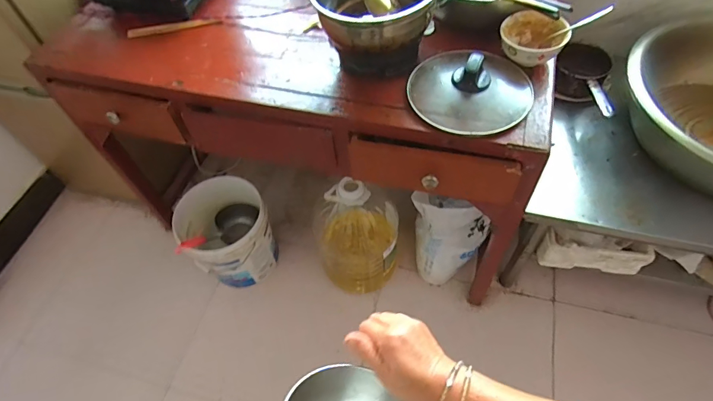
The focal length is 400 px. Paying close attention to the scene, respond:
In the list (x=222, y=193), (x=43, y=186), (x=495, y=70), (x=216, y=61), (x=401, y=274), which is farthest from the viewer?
(x=43, y=186)

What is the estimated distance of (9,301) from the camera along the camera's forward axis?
1.520 meters

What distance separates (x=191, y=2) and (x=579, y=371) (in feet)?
5.286

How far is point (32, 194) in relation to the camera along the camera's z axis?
5.237 ft

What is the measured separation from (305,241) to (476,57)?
102.7 centimetres

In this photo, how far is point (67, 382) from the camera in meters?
1.589

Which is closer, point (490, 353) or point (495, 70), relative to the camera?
point (495, 70)

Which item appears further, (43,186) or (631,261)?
(43,186)

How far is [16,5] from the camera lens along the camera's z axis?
1.036 m

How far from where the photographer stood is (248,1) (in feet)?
3.602

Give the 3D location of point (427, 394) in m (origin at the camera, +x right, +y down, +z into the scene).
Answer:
(0.074, 0.202, 0.420)

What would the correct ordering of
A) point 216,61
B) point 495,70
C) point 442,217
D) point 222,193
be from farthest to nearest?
point 222,193 → point 442,217 → point 216,61 → point 495,70

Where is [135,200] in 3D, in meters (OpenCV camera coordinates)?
(-0.947, 0.001, 1.733)

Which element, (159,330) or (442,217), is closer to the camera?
(442,217)

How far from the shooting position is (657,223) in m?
1.232

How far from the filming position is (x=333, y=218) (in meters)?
1.199

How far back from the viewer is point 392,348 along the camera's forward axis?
0.426 meters

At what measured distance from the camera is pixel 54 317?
5.148ft

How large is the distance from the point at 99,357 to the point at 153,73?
1.313 metres

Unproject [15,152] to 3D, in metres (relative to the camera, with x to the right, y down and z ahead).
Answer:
(-1.273, -0.181, 1.511)

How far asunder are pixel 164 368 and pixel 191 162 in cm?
88.3

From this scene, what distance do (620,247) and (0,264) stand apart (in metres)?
2.230

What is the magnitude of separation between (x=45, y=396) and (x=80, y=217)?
690mm
